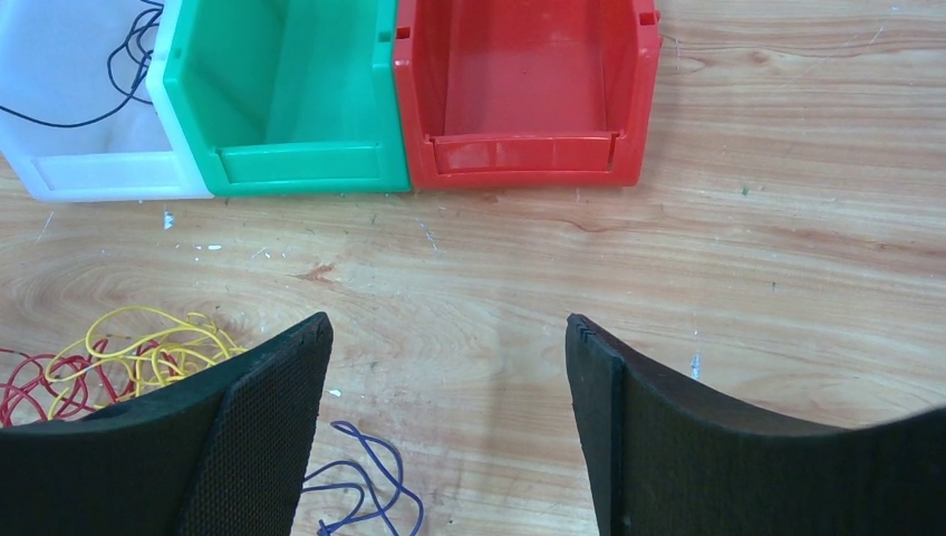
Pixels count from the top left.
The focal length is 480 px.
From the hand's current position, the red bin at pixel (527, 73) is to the right.
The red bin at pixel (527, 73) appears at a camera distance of 304 millimetres.
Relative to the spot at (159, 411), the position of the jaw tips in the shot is higher.
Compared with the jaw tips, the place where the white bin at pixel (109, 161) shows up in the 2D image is higher.
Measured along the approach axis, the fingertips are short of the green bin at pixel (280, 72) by 234 millimetres.
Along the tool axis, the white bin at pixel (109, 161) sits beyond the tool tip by 144 millimetres.
